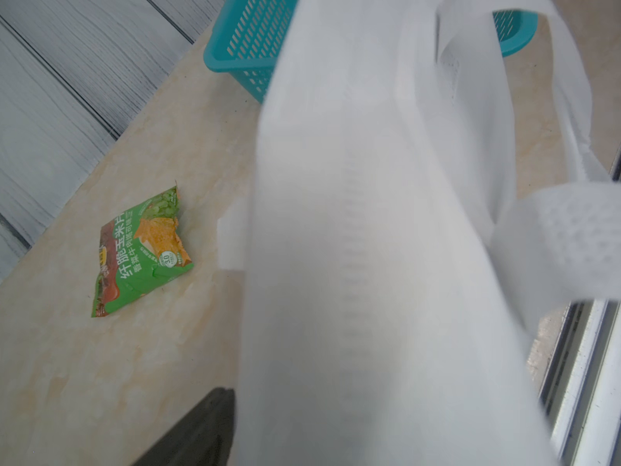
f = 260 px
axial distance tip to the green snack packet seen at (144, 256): 215 mm.
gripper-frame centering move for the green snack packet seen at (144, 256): 233 mm to the left / 64 mm down.
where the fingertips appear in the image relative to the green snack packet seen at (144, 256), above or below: Below.
